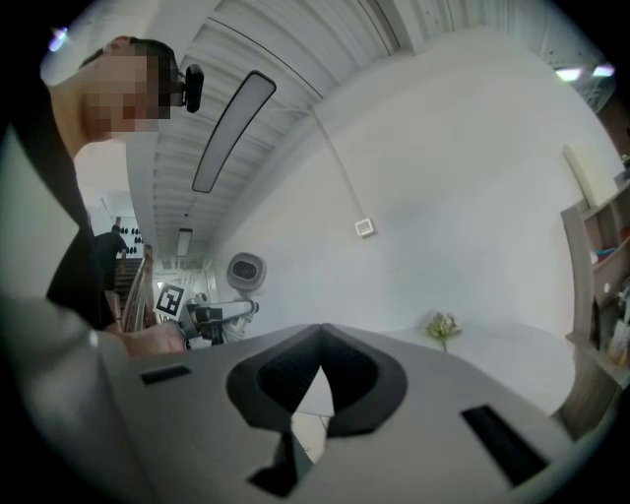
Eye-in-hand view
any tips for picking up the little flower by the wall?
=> Grip it lightly by the stem so the petals don't get crushed.
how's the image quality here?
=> Soft and hazy, with strong fisheye distortion and dark corners.
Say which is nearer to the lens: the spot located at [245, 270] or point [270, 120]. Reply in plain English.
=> In the depth comparison of the spot located at [245, 270] and point [270, 120], the closer one is the spot located at [245, 270].
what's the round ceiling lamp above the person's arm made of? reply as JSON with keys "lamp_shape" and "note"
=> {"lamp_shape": "long rectangular", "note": "The ceiling lamp is a long rectangular panel, not round, and its material isn't clear from the photo."}
